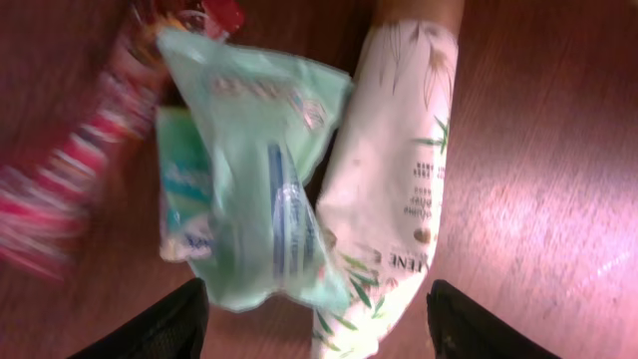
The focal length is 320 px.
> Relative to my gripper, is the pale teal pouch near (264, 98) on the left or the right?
left
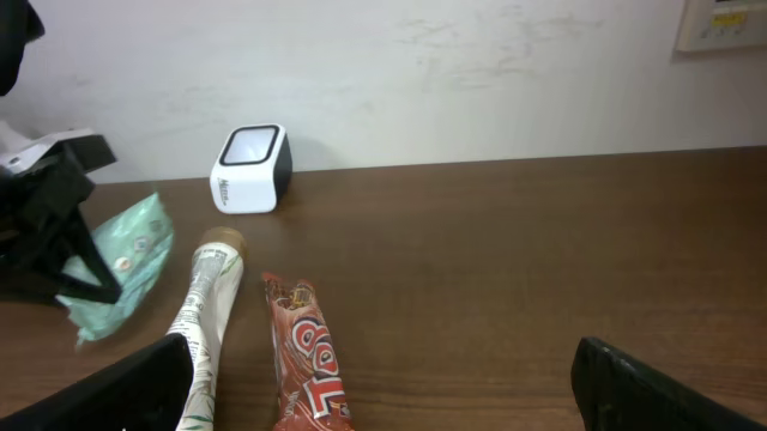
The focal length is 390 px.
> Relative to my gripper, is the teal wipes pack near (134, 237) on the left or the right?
left
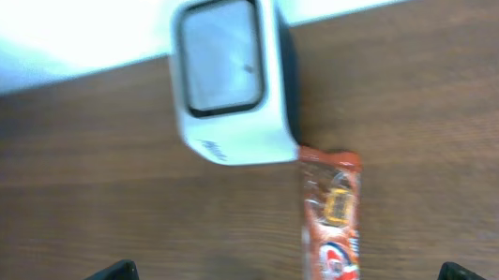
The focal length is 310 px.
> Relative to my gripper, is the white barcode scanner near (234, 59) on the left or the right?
left
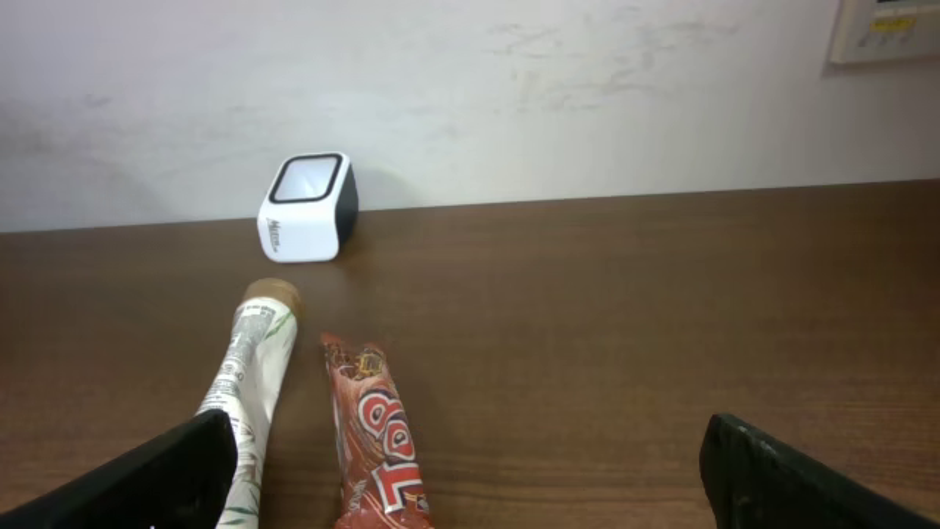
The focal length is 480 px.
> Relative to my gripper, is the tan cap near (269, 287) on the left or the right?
left
